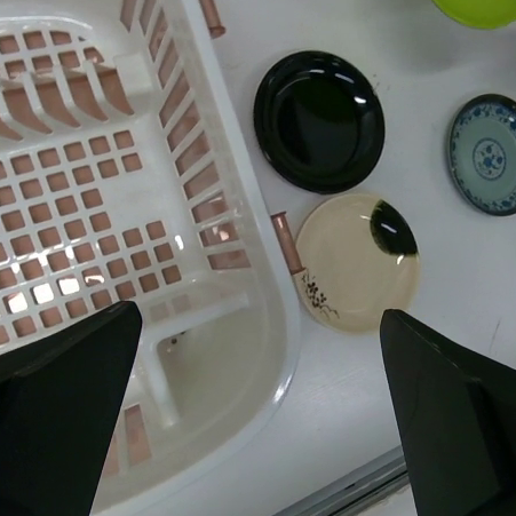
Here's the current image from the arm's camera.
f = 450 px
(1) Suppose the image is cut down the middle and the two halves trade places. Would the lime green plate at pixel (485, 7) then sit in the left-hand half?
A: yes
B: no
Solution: A
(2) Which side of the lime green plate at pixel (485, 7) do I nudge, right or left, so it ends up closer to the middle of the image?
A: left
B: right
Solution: B
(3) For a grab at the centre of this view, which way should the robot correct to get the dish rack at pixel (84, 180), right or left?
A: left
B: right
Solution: A
